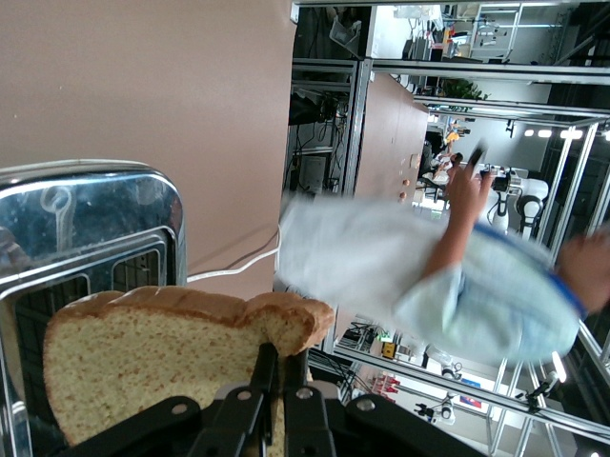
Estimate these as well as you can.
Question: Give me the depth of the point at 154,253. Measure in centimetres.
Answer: 24.0 centimetres or so.

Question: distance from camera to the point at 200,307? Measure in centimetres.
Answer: Its depth is about 15.5 centimetres.

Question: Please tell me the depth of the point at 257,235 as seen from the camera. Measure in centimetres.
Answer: About 75.0 centimetres from the camera.

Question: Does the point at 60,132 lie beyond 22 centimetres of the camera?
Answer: yes

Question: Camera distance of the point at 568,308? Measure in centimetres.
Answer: 81.3 centimetres.

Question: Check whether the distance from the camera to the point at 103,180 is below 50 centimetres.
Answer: yes

